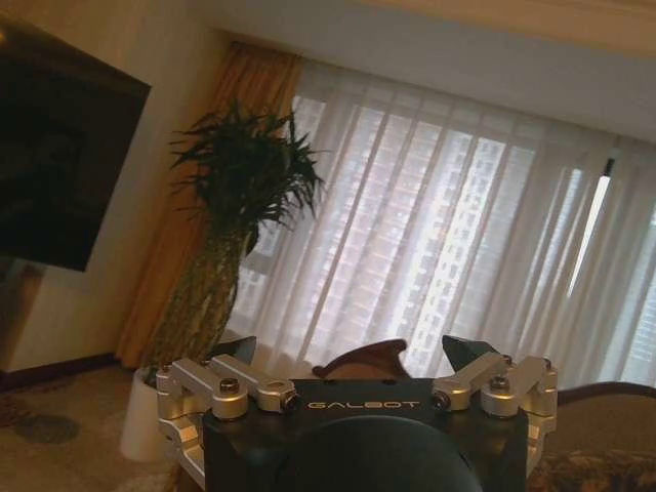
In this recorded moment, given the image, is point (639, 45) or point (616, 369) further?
point (616, 369)

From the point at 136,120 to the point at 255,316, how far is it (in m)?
1.354

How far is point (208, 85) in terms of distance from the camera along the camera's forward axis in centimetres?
262.8

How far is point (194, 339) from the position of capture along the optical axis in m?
1.856

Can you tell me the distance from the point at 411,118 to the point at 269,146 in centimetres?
115.0

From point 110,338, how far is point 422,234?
2.117m

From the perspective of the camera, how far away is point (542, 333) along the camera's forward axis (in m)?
2.310

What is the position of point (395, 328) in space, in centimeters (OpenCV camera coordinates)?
(39.9, 47.1, 245.7)

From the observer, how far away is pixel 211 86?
2662mm

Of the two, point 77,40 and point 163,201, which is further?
point 163,201

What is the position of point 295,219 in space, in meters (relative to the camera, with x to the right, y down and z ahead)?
(-0.220, -0.204, 2.642)

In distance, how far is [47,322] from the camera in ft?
6.913

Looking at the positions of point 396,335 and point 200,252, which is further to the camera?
point 396,335

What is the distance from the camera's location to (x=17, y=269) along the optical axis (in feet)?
6.607

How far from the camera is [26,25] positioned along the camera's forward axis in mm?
1502

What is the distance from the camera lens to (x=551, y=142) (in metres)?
2.397

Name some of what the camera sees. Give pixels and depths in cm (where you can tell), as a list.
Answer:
- curtained window (451, 257)
- potted plant (230, 221): 189.7 cm

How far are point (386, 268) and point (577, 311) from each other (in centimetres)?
111.0
